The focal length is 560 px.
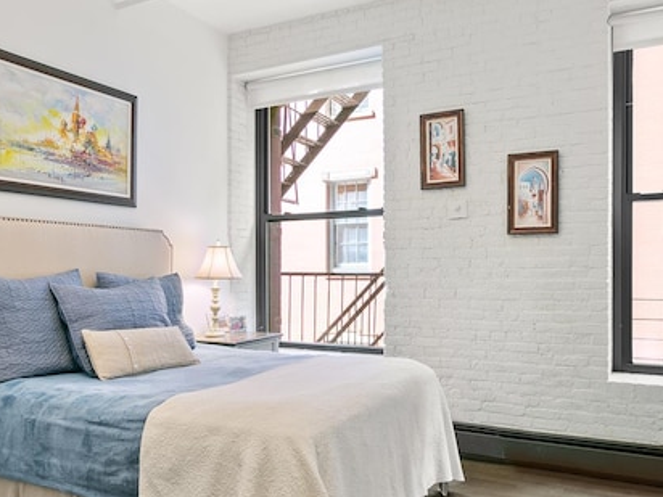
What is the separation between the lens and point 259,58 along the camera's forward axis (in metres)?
4.28

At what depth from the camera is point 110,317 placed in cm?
268

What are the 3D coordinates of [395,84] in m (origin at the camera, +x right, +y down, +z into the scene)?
(0.43, -1.08, 3.74)

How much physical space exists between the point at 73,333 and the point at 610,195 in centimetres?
292

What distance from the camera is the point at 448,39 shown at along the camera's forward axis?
356cm

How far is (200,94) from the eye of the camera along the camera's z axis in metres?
4.13

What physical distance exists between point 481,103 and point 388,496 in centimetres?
242

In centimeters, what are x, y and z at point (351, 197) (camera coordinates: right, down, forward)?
(16, -39, 435)

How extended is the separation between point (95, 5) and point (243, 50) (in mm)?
1215

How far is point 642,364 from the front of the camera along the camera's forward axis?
125 inches

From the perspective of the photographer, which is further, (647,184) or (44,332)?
(647,184)

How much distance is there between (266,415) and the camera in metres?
1.73

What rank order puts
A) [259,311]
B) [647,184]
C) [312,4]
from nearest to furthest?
1. [647,184]
2. [312,4]
3. [259,311]

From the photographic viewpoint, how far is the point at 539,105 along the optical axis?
3.26 m

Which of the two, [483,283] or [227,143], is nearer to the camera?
[483,283]

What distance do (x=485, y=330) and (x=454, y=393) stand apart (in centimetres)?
45

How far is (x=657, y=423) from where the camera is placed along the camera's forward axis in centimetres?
289

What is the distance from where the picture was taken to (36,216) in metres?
2.98

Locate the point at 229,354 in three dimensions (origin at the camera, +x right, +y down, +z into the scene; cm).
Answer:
(-54, 57, 297)

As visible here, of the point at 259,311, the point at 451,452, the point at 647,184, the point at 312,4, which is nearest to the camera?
the point at 451,452

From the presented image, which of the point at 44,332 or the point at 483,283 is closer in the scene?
the point at 44,332

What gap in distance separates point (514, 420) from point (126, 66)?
319 centimetres

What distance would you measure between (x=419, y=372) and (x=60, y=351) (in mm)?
1616
